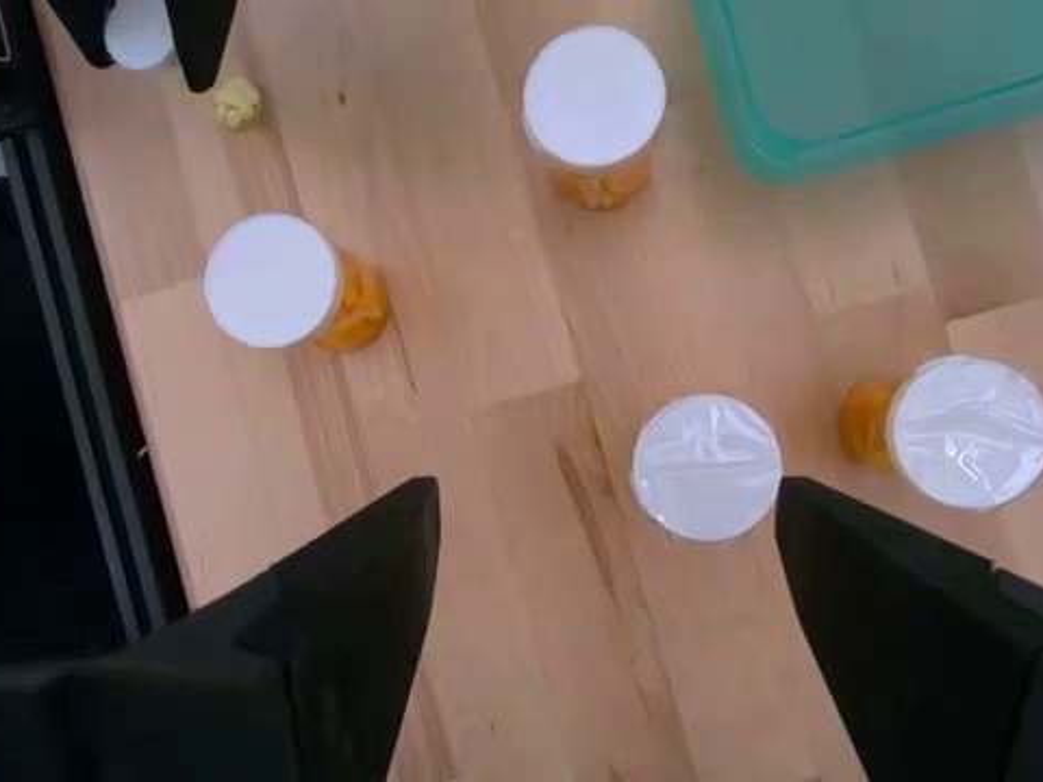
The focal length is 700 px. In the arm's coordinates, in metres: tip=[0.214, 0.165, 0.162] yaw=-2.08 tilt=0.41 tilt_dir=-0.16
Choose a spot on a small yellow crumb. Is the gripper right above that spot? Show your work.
Small yellow crumb: pixel (240, 98)
Where the gripper would land: (647, 463)
Error right in the image ≈ -0.171 m
Error up in the image ≈ 0.147 m
Image right, in the arm's axes = (cos(yaw), sin(yaw)) = (cos(-2.08), sin(-2.08)) = (-0.487, -0.873)
Image up, in the arm's axes = (-sin(yaw), cos(yaw)) = (0.873, -0.487)
Move = error right * image right + error up * image up = -0.171 * (-0.487, -0.873) + 0.147 * (0.873, -0.487) = (0.212, 0.078) m
Target = tip + move = (0.214, 0.165) + (0.212, 0.078) = (0.426, 0.243) m
Distance to move = sqrt(0.212^2 + 0.078^2) = 0.226 m
Lined up (within 0.02 m)? 0.226 >= 0.02, so no
